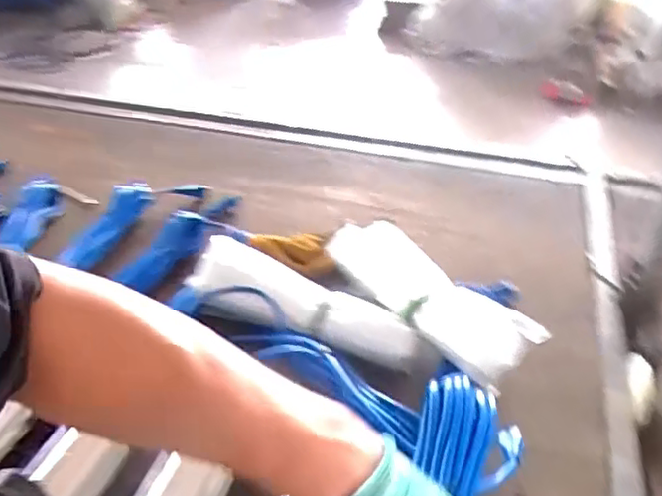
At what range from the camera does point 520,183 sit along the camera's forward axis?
1285 millimetres

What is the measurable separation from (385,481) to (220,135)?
1.118 meters

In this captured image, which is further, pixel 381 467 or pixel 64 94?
pixel 64 94

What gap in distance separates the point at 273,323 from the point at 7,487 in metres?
0.391

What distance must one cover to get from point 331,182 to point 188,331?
96.3 centimetres

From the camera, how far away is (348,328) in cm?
86.8

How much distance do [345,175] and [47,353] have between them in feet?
3.281

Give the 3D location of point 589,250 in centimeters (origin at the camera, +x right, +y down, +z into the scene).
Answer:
(44.2, 0.4, 109.4)

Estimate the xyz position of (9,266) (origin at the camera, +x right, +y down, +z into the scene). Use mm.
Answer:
(-185, 11, 368)

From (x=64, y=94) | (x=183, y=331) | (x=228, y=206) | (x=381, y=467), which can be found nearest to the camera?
(x=381, y=467)

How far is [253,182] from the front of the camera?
121.2cm

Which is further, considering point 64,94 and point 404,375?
point 64,94

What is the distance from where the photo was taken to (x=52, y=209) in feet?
3.750

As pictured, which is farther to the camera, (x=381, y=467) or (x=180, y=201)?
(x=180, y=201)

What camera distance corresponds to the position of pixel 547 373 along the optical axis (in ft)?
2.840

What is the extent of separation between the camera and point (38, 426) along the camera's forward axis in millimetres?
748

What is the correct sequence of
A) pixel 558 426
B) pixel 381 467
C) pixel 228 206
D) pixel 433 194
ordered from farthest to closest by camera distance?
pixel 433 194 > pixel 228 206 > pixel 558 426 > pixel 381 467

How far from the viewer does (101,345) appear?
0.374 metres

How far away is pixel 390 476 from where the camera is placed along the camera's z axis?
1.141 feet

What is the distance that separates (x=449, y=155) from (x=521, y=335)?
0.660 metres

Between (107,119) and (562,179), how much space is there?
97.3 centimetres

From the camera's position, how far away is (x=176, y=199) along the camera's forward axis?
3.737ft

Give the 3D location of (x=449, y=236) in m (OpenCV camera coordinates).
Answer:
(0.212, -0.021, 1.145)
